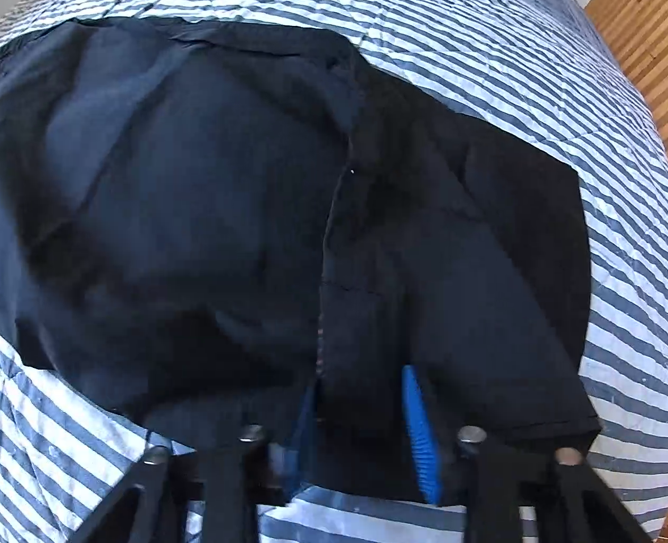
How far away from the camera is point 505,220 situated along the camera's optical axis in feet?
0.526

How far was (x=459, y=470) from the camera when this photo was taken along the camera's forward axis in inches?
2.49

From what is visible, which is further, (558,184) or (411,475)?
(558,184)

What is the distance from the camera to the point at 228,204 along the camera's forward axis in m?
0.133

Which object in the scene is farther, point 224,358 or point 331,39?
point 331,39

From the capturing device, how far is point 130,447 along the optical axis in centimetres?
10.5

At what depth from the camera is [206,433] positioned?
0.106 metres

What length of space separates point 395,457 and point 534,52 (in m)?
0.395

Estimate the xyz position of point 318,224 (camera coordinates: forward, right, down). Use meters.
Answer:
(0.134, -0.006, -0.019)

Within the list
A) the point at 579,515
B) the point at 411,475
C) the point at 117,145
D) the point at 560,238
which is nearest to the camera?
the point at 579,515

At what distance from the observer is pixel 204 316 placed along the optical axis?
0.401ft

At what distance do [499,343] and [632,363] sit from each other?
5.10 inches

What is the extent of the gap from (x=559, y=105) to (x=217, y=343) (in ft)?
1.046

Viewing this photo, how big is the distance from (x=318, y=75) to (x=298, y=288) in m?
0.123

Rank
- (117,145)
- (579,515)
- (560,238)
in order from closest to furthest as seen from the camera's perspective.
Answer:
(579,515) → (117,145) → (560,238)

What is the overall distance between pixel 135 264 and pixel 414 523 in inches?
6.52

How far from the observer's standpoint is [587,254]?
0.527ft

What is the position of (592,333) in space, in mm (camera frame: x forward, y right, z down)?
(144, 150, 34)

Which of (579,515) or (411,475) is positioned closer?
(579,515)

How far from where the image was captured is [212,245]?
0.418 feet

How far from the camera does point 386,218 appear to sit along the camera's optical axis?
13.9 centimetres

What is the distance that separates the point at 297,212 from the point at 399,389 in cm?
8.2

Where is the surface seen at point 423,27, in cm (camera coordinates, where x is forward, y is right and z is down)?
(21.6, 7.1, -21.2)
